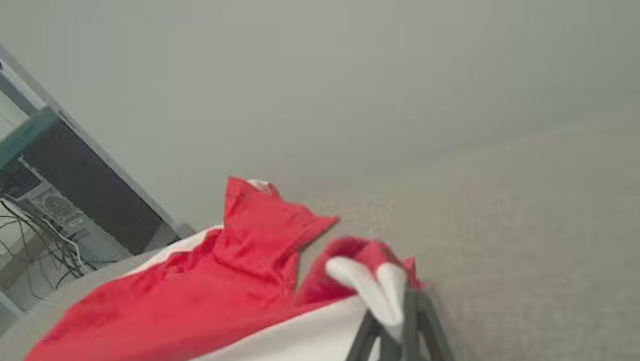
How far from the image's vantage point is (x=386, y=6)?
581 mm

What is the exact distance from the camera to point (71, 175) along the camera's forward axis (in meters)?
1.474

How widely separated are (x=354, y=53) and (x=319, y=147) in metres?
0.167

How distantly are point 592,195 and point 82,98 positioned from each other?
0.836m

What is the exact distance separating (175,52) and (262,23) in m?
0.152

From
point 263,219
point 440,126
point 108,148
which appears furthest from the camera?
point 108,148

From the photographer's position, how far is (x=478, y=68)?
582 millimetres

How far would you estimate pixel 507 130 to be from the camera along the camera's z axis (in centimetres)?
61.2

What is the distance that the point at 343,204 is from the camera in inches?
13.79

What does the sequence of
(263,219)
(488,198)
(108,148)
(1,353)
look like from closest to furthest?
1. (488,198)
2. (263,219)
3. (1,353)
4. (108,148)

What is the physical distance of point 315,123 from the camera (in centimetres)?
71.5

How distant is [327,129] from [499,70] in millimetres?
266

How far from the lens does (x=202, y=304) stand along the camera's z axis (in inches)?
11.61

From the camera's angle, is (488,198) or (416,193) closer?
(488,198)

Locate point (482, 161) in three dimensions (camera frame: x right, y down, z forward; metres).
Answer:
(0.112, -0.014, 0.302)

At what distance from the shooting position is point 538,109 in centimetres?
58.1

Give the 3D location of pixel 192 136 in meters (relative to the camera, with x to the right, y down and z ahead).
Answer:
(-0.210, -0.069, 0.817)

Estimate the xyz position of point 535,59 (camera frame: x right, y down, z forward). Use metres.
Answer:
(0.266, -0.151, 0.549)

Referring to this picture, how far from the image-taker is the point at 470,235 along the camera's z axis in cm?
23.6

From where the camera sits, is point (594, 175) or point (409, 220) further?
point (409, 220)

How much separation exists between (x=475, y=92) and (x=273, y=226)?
15.07 inches

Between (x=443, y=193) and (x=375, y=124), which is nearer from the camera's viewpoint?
(x=443, y=193)

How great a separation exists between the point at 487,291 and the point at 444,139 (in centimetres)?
48.5
